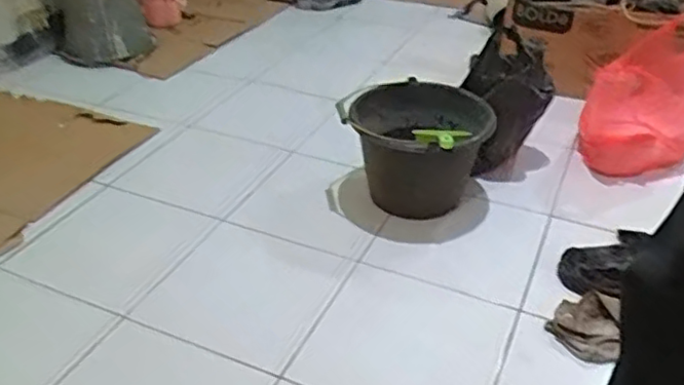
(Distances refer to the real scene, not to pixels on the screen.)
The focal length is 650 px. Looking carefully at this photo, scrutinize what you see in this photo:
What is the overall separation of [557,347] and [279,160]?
0.703 m

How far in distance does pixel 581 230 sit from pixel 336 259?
525mm

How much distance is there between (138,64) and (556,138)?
124.7cm

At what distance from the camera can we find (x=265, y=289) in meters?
1.369

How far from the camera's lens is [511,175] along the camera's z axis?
1.427m

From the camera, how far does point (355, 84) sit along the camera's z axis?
2.066 metres

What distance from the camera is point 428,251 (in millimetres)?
1241

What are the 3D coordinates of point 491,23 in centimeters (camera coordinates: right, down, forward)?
(50.1, -56.8, 217.9)

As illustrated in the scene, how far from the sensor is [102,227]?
4.591 ft

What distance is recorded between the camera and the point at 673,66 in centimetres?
139.6

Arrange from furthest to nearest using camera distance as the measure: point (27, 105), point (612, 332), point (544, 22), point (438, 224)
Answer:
1. point (27, 105)
2. point (544, 22)
3. point (438, 224)
4. point (612, 332)

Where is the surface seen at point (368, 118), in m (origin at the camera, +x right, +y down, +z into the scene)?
(0.052, -0.147, 1.295)

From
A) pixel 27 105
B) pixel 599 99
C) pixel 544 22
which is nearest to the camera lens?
pixel 599 99

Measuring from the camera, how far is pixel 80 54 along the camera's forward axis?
188.7cm

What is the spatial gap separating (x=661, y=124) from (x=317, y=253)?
0.802m

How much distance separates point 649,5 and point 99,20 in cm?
144.8

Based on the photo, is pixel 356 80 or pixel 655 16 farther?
pixel 356 80

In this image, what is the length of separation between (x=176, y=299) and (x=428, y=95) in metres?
0.646

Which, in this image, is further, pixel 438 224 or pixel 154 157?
pixel 154 157

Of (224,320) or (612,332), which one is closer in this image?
(612,332)

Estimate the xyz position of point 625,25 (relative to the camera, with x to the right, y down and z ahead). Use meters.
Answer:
(0.694, -0.409, 1.593)

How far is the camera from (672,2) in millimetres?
1610

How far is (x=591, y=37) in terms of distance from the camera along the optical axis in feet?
5.252
